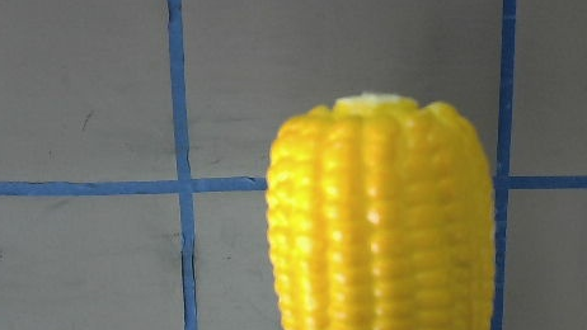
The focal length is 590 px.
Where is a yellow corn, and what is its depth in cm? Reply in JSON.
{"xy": [379, 194], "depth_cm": 11.4}
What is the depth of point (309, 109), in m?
0.434
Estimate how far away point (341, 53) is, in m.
0.427
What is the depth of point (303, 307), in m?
0.123
